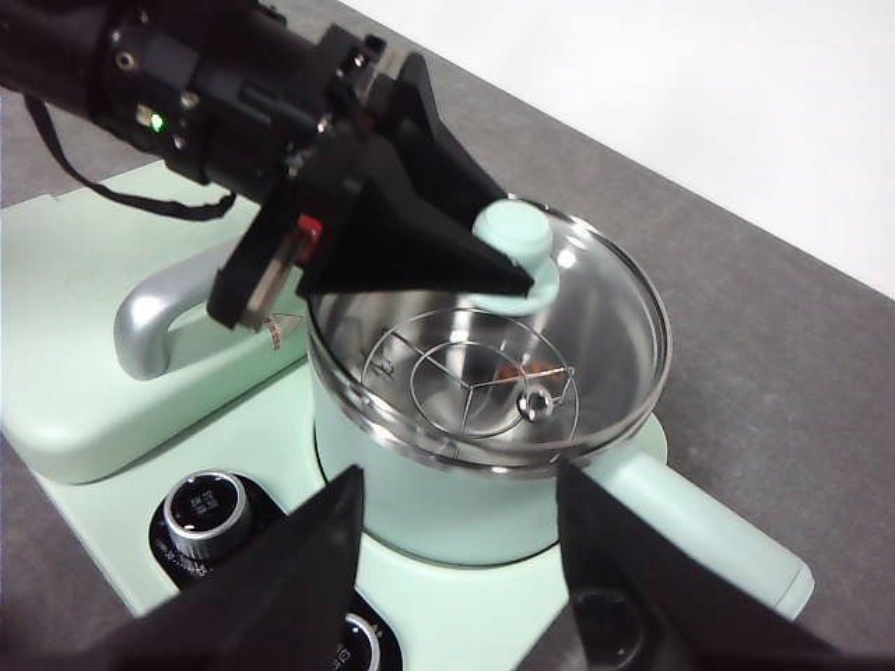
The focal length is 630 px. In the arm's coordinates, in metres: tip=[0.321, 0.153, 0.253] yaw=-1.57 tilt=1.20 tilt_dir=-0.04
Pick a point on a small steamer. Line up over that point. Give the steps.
Small steamer: at (462, 482)
Going straight down, the gripper lands: below the picture
Error right in the picture ≈ 0.010 m
Error up in the picture ≈ 0.061 m
Picture right, in the arm's axes = (cos(yaw), sin(yaw)) = (cos(-1.57), sin(-1.57)) = (0.001, -1.000)
Picture up, in the arm's axes = (-sin(yaw), cos(yaw)) = (1.000, 0.001)
Move = error right × picture right + error up × picture up = 0.010 × (0.001, -1.000) + 0.061 × (1.000, 0.001) = (0.061, -0.010) m
New position = tip + move = (0.321, 0.153) + (0.061, -0.010) = (0.382, 0.143) m
Distance to move = √(0.061² + (-0.010)²) = 0.062 m
Lined up before moving (within 0.02 m)? 0.062 ≥ 0.02, so no
